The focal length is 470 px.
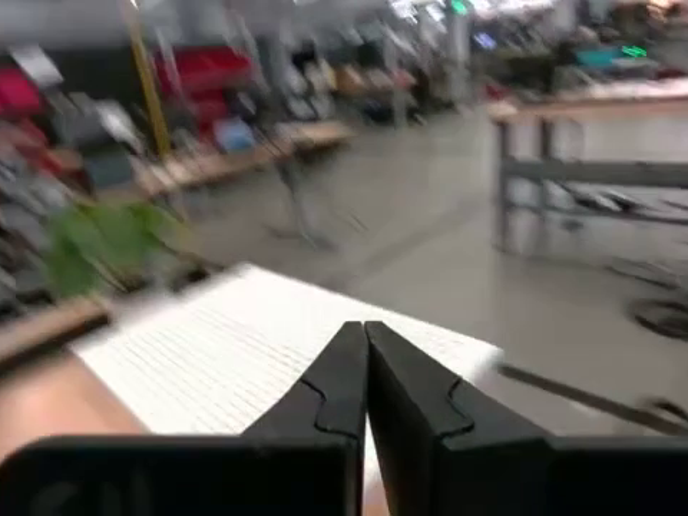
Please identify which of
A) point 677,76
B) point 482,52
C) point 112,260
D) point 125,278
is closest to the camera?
point 112,260

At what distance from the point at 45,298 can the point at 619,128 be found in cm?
390.7

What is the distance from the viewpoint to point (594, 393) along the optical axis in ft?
5.40

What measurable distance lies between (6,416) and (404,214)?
312.0 centimetres

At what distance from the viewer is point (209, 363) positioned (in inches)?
15.13

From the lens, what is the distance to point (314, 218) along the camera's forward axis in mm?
3701

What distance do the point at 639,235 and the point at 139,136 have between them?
296.9 centimetres

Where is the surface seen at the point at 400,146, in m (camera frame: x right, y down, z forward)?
(0.619, -1.241, 5.219)

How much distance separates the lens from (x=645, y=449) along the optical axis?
3.5 centimetres

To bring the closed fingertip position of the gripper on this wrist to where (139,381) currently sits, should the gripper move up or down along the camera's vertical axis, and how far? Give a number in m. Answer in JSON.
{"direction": "down", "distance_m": 0.083}

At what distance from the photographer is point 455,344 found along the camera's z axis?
0.37 metres

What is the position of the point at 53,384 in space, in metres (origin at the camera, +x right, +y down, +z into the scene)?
(-0.407, 0.178, 0.616)

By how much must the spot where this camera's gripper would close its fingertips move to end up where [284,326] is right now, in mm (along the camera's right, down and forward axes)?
(-59, 44, 316)

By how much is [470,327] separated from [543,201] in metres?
1.15

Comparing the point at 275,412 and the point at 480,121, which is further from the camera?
the point at 480,121

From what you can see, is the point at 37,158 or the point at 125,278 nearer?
the point at 125,278

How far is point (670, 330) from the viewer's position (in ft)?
6.28

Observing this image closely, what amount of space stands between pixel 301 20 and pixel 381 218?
2899 millimetres

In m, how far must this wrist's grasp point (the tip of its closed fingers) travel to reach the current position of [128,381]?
0.33

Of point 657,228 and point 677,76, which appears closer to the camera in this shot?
point 677,76

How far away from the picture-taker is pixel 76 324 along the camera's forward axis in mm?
734

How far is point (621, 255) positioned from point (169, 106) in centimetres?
373.9

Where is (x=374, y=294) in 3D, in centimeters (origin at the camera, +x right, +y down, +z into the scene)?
(15.7, 19.4, 246.9)

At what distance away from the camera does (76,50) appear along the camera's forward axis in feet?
12.62

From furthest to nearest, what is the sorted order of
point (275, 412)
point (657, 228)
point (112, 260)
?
point (657, 228) → point (112, 260) → point (275, 412)

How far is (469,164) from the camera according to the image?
14.589ft

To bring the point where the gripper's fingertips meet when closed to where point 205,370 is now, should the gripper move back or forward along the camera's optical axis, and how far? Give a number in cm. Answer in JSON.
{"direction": "forward", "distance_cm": 26.4}
